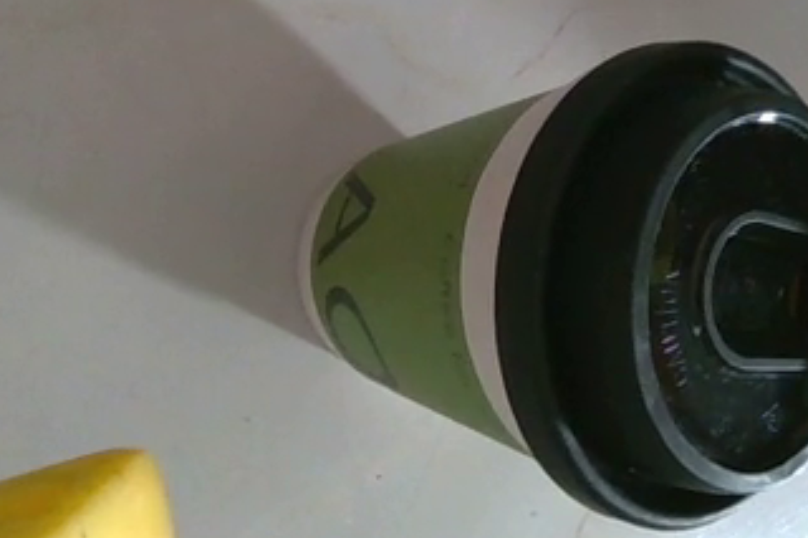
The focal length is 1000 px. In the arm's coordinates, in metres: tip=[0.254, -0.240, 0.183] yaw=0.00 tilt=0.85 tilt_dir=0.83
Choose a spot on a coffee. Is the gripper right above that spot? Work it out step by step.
Coffee: at (576, 286)
Going straight down, the gripper lands at: (87, 370)
Gap right in the image ≈ 0.046 m
Gap up in the image ≈ 0.018 m
Image right, in the arm's axes = (cos(yaw), sin(yaw)) = (cos(0.00), sin(0.00)) = (1.000, 0.000)
Image up, in the arm's axes = (-sin(yaw), cos(yaw)) = (0.000, 1.000)
Move = gap right · image right + gap up · image up = 0.046 · (1.000, 0.000) + 0.018 · (0.000, 1.000) = (0.046, 0.018) m
New position = tip + move = (0.254, -0.240) + (0.046, 0.018) = (0.300, -0.222) m
Distance to move = √(0.046² + 0.018²) = 0.049 m
Lined up (within 0.02 m)? 0.049 ≥ 0.02, so no
